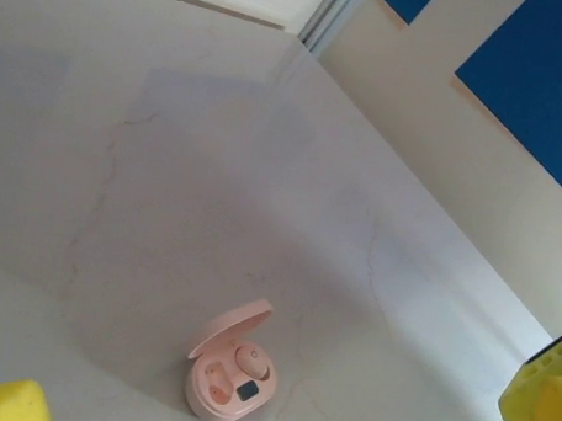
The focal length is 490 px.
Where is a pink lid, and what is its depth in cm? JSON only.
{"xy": [243, 319], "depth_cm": 26.0}
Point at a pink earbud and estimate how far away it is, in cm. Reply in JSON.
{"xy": [250, 360], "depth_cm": 28.2}
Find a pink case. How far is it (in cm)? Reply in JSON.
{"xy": [223, 395], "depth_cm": 26.2}
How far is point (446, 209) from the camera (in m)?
0.763
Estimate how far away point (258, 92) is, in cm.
57.9
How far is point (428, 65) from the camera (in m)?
0.758
